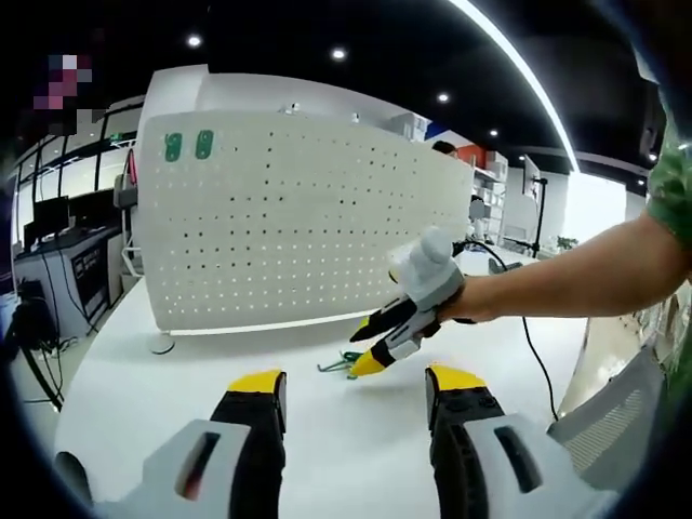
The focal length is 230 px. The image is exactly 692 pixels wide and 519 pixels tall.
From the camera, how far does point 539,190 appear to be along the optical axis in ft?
5.563

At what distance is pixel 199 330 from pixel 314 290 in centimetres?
22.9

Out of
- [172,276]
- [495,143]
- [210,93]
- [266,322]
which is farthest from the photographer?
[495,143]

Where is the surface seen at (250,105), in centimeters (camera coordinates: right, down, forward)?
(-120.7, -188.7, 202.7)

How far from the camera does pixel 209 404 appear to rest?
0.662ft

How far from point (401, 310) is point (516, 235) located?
13.825ft

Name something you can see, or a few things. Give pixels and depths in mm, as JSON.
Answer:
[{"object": "pegboard", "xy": [303, 233], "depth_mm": 367}, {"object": "hook", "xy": [340, 364], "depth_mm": 321}]

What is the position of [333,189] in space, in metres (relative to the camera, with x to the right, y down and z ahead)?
(-0.031, -0.125, 0.368)

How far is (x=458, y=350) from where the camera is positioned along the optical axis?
1.209 feet

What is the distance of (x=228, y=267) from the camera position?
0.327 meters

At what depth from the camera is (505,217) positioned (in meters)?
4.279

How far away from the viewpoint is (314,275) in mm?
400

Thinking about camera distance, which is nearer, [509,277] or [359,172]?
[509,277]

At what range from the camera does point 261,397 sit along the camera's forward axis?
7.2 cm

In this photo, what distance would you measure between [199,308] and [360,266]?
308 millimetres

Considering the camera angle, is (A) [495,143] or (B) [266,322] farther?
(A) [495,143]

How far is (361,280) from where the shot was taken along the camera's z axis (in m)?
0.450

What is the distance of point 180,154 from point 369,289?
42.6 centimetres
